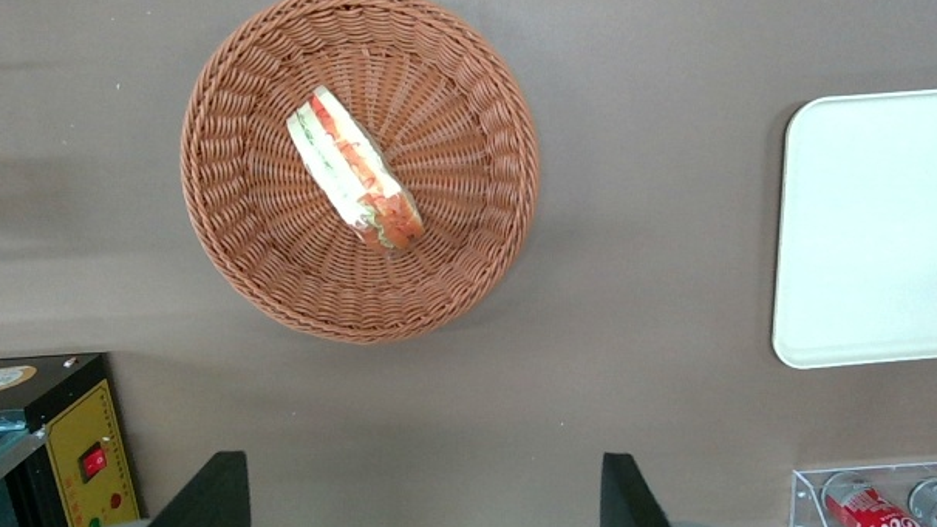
The answer for where the wide reddish-brown wicker basket at pixel x=439, y=280 is vertically in the image relative to the sandwich is down.
Decreasing the gripper's distance from the sandwich requires a lateral move to the left.
